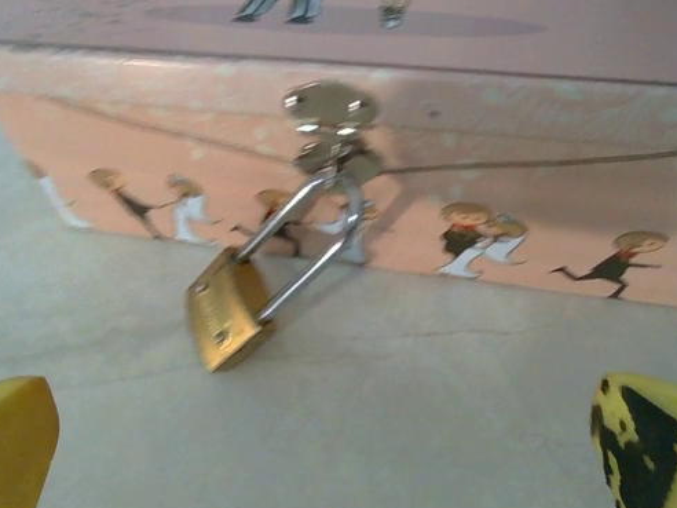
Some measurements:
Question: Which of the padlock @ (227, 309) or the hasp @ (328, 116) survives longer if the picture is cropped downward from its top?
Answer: the padlock

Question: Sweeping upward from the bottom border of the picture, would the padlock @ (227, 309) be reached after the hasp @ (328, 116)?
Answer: no

